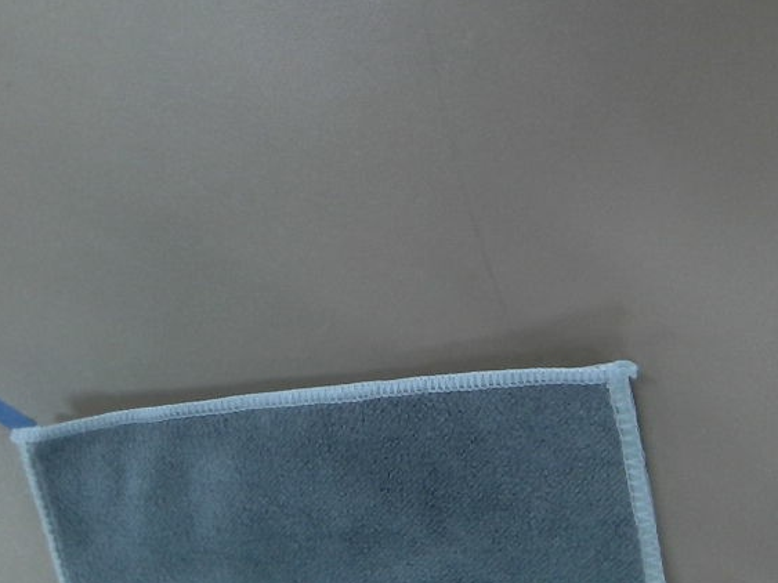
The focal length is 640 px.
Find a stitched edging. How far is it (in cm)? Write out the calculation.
Pixel: (358, 391)
Edges: (15, 430), (635, 367)
Size in pixels = sqrt((635 - 15)**2 + (430 - 367)**2) = 623 px
Physical size ~ 25.5 cm
Distance from the camera = focal length * physical size / size in pixels = 640 * 25.5 / 623 = 26.2 cm
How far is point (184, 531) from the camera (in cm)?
26.3
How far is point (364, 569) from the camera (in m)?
0.248
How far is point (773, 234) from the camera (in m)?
0.204
